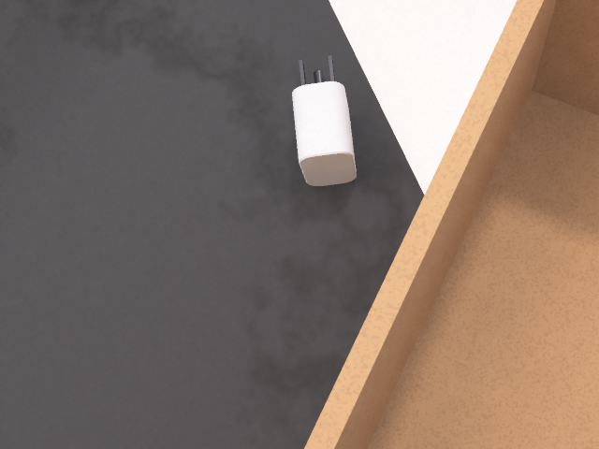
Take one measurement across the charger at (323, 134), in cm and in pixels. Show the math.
Physical size ≈ 5.1 cm
Opposite edges: (316, 70), (329, 184)
Apparent size = √((329 − 316)² + (184 − 70)²) = 115 px
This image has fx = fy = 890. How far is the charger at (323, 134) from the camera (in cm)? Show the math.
Distance from the camera = focal length × physical size ÷ apparent size = 890 × 5.1 ÷ 115 = 39.5 cm
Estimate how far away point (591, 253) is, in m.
0.370
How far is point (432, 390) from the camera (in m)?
0.362
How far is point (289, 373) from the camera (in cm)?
37.5
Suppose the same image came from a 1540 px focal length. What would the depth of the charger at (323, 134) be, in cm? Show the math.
Distance from the camera = focal length × physical size ÷ apparent size = 1540 × 5.1 ÷ 115 = 68.3 cm
